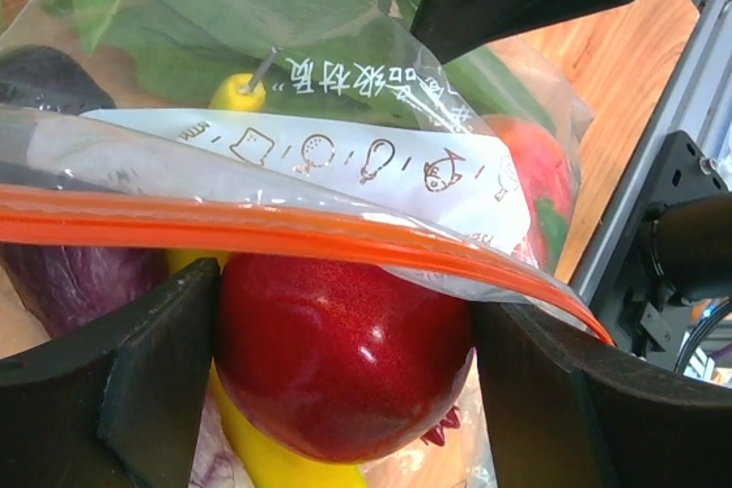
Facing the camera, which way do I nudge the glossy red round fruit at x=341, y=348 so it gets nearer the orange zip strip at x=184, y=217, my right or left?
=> right
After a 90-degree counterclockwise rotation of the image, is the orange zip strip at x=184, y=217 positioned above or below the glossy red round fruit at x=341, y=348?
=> below
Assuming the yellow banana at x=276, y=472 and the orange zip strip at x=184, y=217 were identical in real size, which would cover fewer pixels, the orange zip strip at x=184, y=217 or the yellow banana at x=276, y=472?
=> the yellow banana
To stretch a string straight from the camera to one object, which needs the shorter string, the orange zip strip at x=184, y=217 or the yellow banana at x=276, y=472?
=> the orange zip strip
